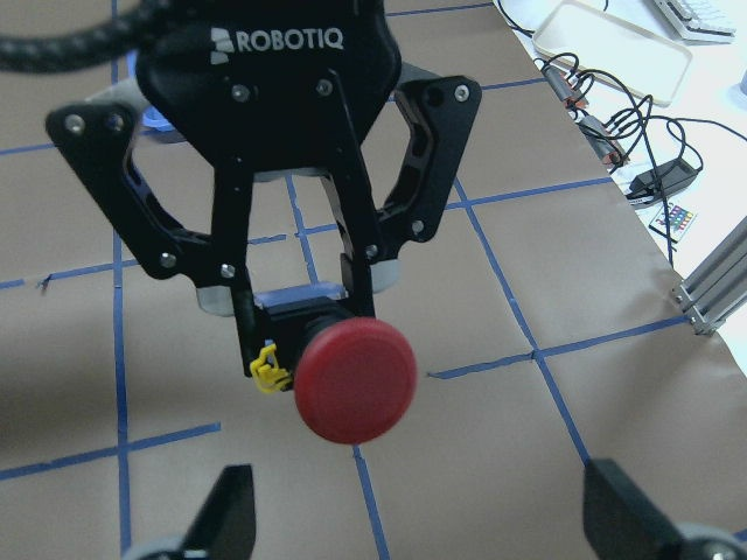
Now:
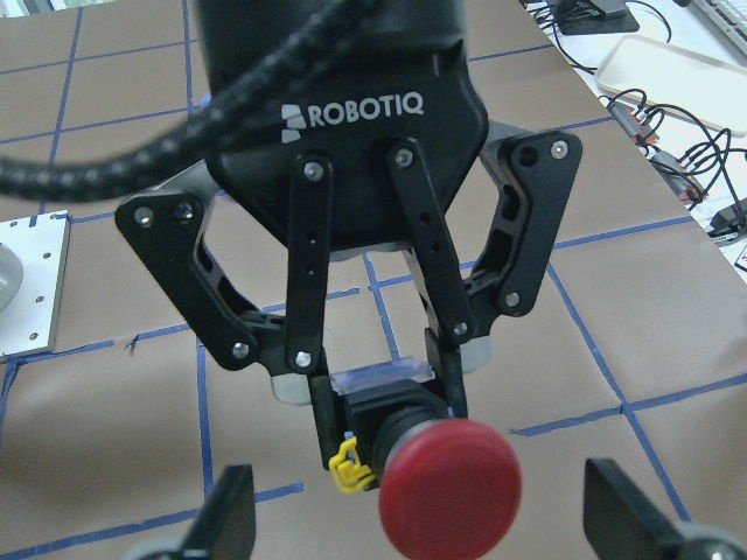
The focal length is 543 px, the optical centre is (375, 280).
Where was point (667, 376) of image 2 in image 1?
[576, 325]
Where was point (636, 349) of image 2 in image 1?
[550, 300]
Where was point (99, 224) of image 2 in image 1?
[12, 161]
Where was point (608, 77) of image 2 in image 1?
[545, 41]
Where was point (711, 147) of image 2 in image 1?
[634, 113]
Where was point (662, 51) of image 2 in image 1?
[598, 19]
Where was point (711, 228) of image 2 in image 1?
[629, 191]
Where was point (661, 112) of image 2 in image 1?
[591, 77]
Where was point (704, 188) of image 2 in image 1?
[625, 152]
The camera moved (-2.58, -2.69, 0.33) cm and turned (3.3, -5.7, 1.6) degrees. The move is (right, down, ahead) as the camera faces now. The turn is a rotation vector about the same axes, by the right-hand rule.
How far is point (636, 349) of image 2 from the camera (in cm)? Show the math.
Match in image 1: (550, 300)
Lens distortion: small
Corrected for the turn = (550, 300) rotated by (-3.3, 5.7, -1.6) degrees = (614, 327)
Disparity in x = 614 − 636 = -22 px
Pixels from centre = 614 − 375 = 239 px
Depth = (focal length × move right − pixels from centre × move ahead) ÷ disparity = (543 × (-2.58) − 239 × 0.33) ÷ (-22) = (-1400.94 − 78.87) ÷ (-22) = -1479.81 ÷ (-22) = 67.3 cm
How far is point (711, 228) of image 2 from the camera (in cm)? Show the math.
Match in image 1: (629, 191)
Lens distortion: small
Corrected for the turn = (629, 191) rotated by (-3.3, 5.7, -1.6) degrees = (693, 211)
Disparity in x = 693 − 711 = -18 px
Pixels from centre = 693 − 375 = 318 px
Depth = (focal length × move right − pixels from centre × move ahead) ÷ disparity = (543 × (-2.58) − 318 × 0.33) ÷ (-18) = (-1400.94 − 104.94) ÷ (-18) = -1505.88 ÷ (-18) = 83.7 cm
